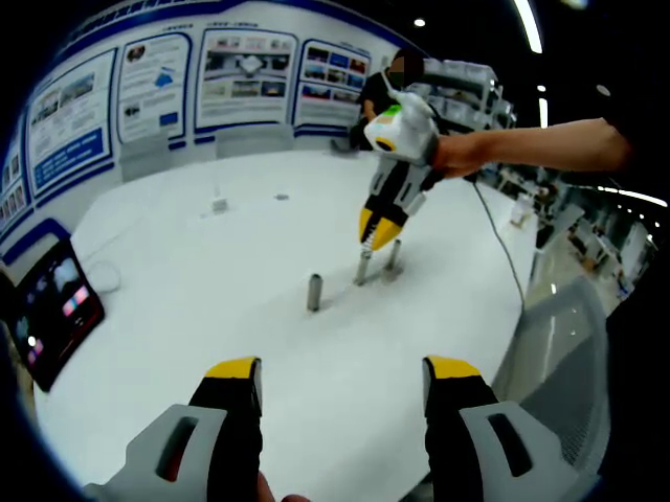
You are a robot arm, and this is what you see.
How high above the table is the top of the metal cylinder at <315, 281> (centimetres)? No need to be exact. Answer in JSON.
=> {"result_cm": 5}
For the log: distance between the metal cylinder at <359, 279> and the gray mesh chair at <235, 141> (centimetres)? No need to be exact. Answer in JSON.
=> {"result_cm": 96}
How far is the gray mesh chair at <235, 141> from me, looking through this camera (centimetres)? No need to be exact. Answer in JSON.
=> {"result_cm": 88}
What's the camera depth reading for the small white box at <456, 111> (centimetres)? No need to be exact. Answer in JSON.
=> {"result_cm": 183}
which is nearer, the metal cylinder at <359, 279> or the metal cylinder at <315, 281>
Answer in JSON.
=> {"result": "metal cylinder at <315, 281>"}
